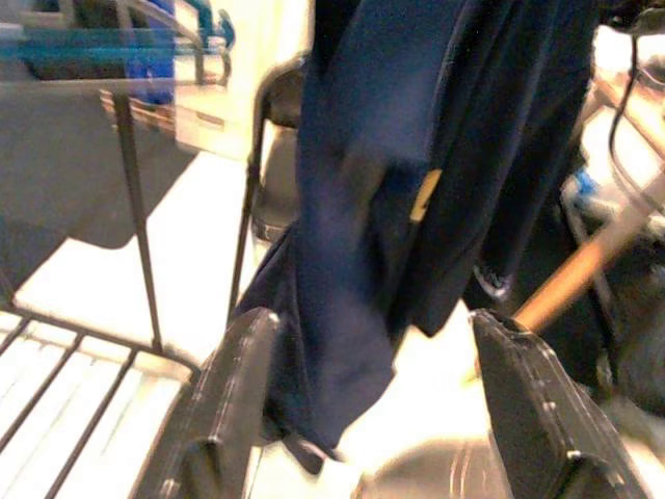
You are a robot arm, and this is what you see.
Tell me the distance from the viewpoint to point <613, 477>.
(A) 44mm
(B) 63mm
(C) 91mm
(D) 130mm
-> (B)
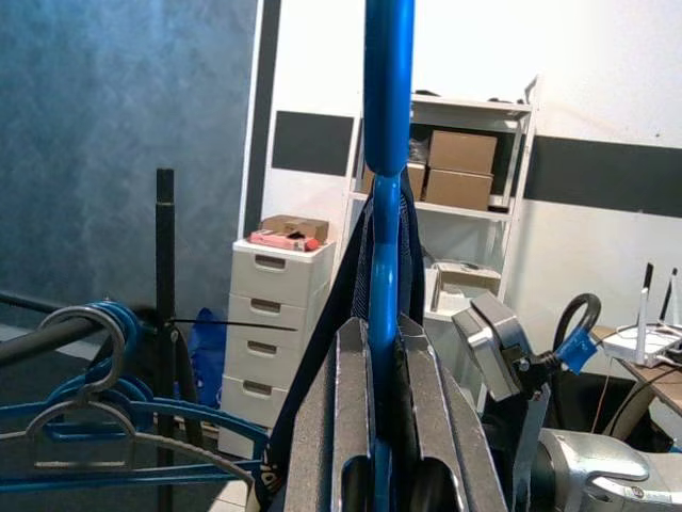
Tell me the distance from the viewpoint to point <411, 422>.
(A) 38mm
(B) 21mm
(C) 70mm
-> (C)
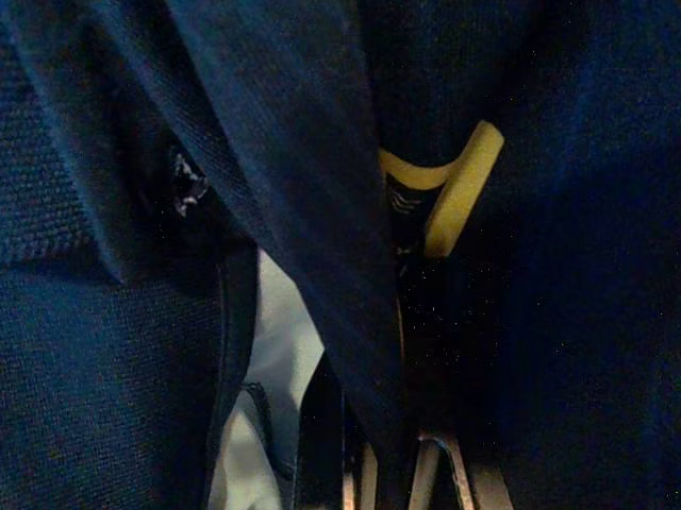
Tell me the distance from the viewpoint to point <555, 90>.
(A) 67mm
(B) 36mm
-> (A)
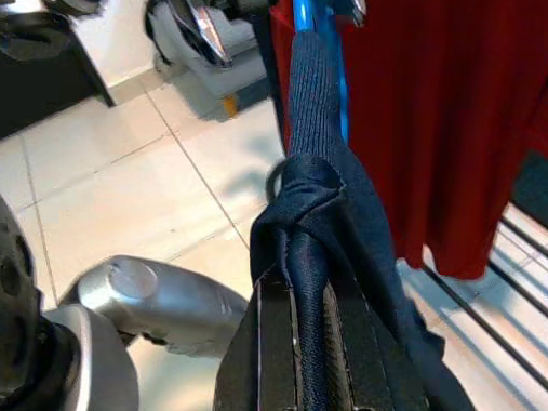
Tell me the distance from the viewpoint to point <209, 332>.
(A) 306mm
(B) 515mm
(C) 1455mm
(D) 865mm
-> (B)
